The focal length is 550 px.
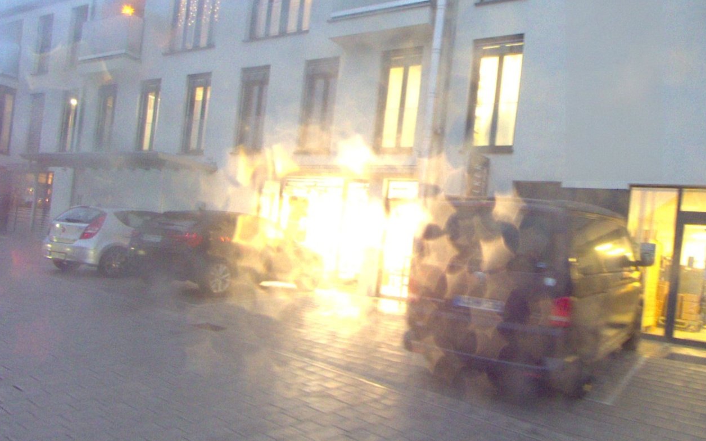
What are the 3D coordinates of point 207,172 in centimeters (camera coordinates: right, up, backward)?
(-434, 134, -1748)

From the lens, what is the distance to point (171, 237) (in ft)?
33.1

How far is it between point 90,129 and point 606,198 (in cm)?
1850

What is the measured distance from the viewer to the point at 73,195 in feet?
71.5

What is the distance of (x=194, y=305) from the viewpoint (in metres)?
9.36

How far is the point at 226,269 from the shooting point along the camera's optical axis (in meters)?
10.5

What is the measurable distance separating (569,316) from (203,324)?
16.9 feet

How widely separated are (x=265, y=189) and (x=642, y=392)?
1229 centimetres

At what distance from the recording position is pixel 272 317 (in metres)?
8.74

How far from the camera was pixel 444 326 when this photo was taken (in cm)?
547

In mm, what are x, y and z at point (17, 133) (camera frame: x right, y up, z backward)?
(-13801, 3397, -25107)

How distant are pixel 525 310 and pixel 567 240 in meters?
0.74

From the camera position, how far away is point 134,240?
1021 centimetres

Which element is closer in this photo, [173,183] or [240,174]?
[240,174]

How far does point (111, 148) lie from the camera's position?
20699 mm

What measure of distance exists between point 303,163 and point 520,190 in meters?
6.06

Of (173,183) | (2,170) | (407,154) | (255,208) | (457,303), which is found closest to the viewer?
(457,303)

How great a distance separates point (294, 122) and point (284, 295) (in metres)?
5.70

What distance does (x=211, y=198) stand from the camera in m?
17.2

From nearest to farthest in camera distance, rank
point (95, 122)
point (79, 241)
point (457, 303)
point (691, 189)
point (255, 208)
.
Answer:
point (457, 303) < point (691, 189) < point (79, 241) < point (255, 208) < point (95, 122)

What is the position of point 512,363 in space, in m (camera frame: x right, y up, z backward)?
(1.48, -1.27, -4.95)

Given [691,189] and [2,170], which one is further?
[2,170]

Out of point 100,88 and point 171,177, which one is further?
point 100,88
